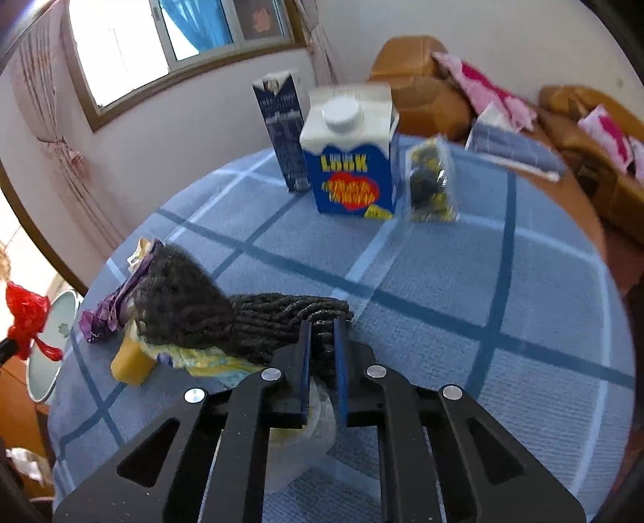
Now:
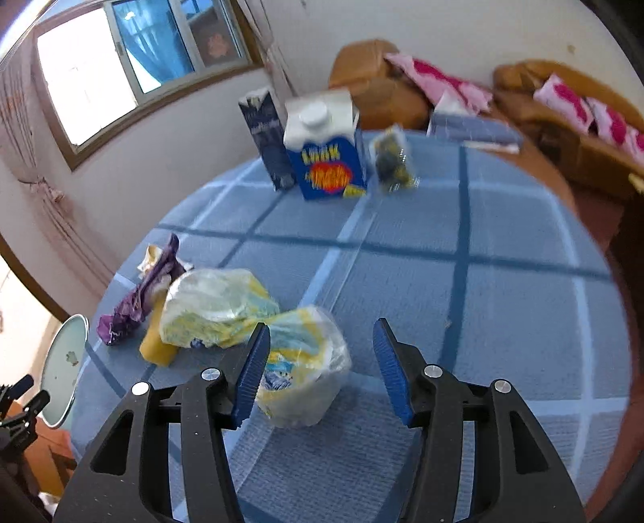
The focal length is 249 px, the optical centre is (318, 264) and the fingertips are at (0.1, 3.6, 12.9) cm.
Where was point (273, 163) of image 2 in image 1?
[288, 160]
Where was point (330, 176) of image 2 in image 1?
[352, 190]
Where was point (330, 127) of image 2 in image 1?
[359, 131]
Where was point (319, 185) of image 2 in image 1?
[338, 199]
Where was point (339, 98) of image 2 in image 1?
[376, 96]
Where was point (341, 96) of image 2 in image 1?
[379, 93]
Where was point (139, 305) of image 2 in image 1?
[115, 316]
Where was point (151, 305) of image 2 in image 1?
[127, 318]
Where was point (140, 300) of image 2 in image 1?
[116, 311]
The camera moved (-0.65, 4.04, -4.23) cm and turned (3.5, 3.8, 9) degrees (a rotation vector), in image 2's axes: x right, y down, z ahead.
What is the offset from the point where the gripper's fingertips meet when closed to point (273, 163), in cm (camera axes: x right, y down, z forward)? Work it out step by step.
Match in image 1: (288, 160)
Lens distortion: too large to triangulate
Depth: about 29.0 cm
Right of the camera: about -5.6 cm
Down from the camera: about -12.6 cm
From the fingertips = (right, down, depth) - fingertips = (-5.6, -12.6, 29.0) - (0.1, 3.6, 12.9) = (-5.7, -16.2, 16.1) cm
Between the fingers? no
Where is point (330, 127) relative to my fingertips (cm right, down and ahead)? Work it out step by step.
Match in image 1: (359, 131)
Lens distortion: too large to triangulate
Depth: about 21.3 cm
Right of the camera: about 1.1 cm
Down from the camera: about -13.1 cm
From the fingertips = (right, down, depth) - fingertips = (1.1, -13.1, 21.3) - (0.1, 3.6, 12.9) = (1.0, -16.7, 8.4) cm
Between the fingers? no
